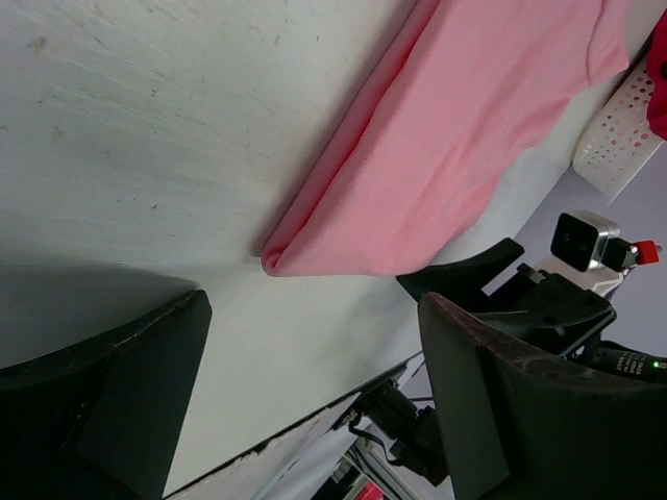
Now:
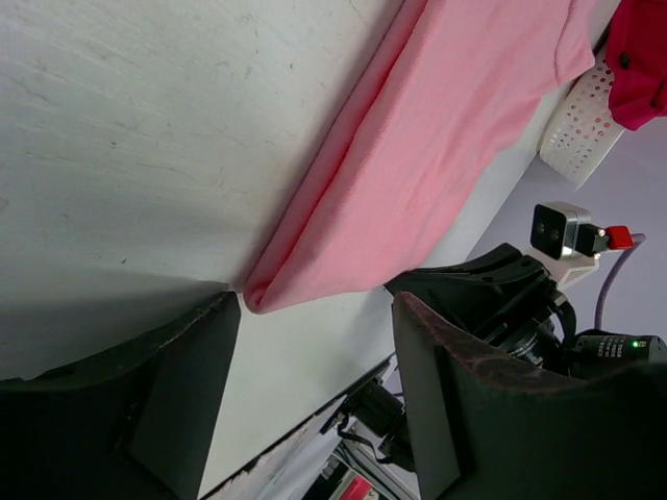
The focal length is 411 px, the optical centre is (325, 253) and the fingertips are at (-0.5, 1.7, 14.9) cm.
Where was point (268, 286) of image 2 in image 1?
[284, 250]
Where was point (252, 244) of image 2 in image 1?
[272, 209]
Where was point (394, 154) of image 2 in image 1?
[413, 132]
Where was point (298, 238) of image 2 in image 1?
[316, 205]
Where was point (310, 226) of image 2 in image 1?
[328, 194]
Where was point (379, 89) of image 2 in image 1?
[402, 65]
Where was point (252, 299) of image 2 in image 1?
[269, 262]
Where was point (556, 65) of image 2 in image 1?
[587, 62]
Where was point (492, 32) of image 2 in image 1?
[520, 18]
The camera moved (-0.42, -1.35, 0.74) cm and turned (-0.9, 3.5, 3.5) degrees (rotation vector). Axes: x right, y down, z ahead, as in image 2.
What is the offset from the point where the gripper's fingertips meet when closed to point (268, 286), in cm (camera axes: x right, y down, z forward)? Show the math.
Match in image 1: (284, 250)
Lens distortion: small
Corrected for the turn = (284, 250) rotated by (0.9, -3.5, -3.5) degrees = (258, 247)
Disparity in y = 247 - 286 = -39 px
Pixels from centre = 247 - 253 = -6 px
Depth = (focal length * move down - pixels from centre * move ahead) / disparity = (411 * (-1.35) - (-6) * 0.74) / (-39) = (-554.85 - (-4.44)) / (-39) = -550.41 / (-39) = 14.1 cm
Right of the camera = (x - centre x) * depth / focal length = (268 - 325) * 14.1 / 411 = -2.0 cm
Down from the camera = (y - centre y) * depth / focal length = (286 - 253) * 14.1 / 411 = 1.1 cm
Offset = (right, down, depth) - fingertips = (-2.0, 1.1, 14.1) - (-0.5, 1.7, 14.9) = (-1.5, -0.6, -0.8) cm
Is that point where the fingertips would close? maybe
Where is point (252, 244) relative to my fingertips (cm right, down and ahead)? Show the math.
Match in image 1: (272, 209)
Lens distortion: small
Corrected for the turn = (272, 209) rotated by (0.9, -3.5, -3.5) degrees = (243, 206)
Disparity in y = 206 - 244 = -38 px
Pixels from centre = 206 - 253 = -47 px
Depth = (focal length * move down - pixels from centre * move ahead) / disparity = (411 * (-1.35) - (-47) * 0.74) / (-38) = (-554.85 - (-34.78)) / (-38) = -520.07 / (-38) = 13.7 cm
Right of the camera = (x - centre x) * depth / focal length = (252 - 325) * 13.7 / 411 = -2.4 cm
Down from the camera = (y - centre y) * depth / focal length = (244 - 253) * 13.7 / 411 = -0.3 cm
Offset = (right, down, depth) - fingertips = (-2.4, -0.3, 13.7) - (-0.5, 1.7, 14.9) = (-1.9, -2.0, -1.2) cm
Is that point where the fingertips would close? no
